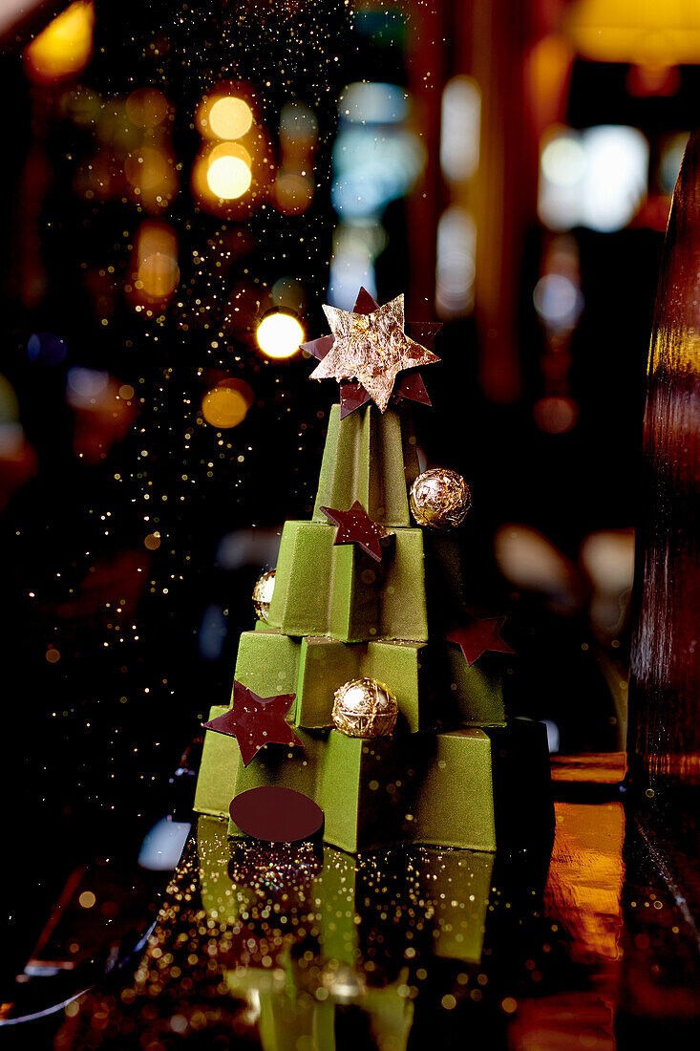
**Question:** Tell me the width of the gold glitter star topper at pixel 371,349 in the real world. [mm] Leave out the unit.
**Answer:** 44

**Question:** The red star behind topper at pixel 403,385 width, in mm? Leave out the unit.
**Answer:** 54

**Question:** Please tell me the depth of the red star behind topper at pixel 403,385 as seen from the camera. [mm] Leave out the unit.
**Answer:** 541

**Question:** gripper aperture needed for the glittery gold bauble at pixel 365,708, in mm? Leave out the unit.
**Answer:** 25

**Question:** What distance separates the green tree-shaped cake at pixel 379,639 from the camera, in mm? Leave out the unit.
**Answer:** 529

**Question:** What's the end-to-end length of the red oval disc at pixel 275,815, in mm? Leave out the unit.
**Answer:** 38

